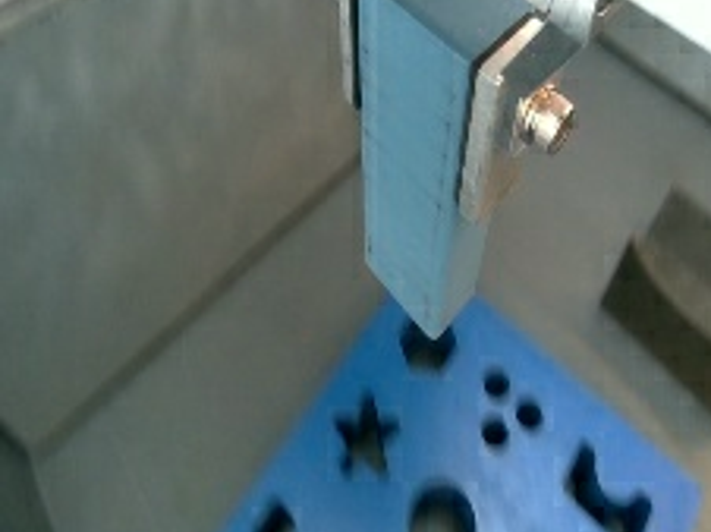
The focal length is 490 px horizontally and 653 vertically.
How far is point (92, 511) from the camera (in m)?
0.356
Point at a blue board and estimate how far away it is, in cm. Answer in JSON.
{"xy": [561, 517], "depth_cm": 30.2}
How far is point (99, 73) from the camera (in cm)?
37.5
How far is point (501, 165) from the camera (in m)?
0.126
